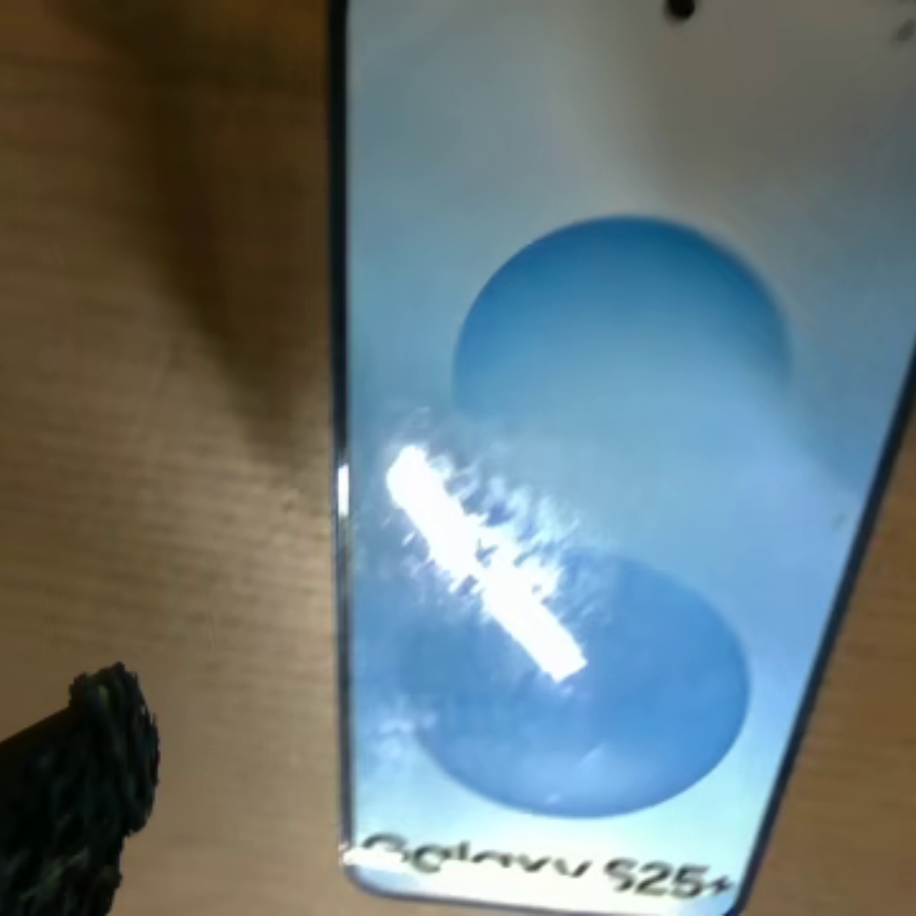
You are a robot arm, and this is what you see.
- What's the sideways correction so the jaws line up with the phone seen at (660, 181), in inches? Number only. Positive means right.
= 0.6
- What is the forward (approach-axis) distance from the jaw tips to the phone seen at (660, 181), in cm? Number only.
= 2.9
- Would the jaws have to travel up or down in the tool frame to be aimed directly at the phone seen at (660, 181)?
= up
